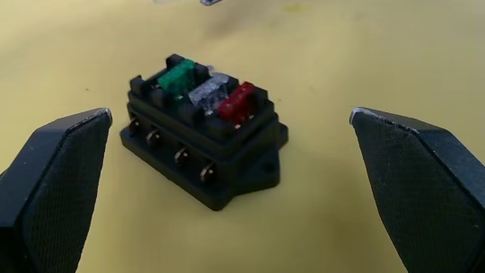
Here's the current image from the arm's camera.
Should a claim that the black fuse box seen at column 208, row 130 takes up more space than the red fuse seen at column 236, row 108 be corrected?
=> no
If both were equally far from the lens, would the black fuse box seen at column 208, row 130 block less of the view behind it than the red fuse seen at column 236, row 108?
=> no
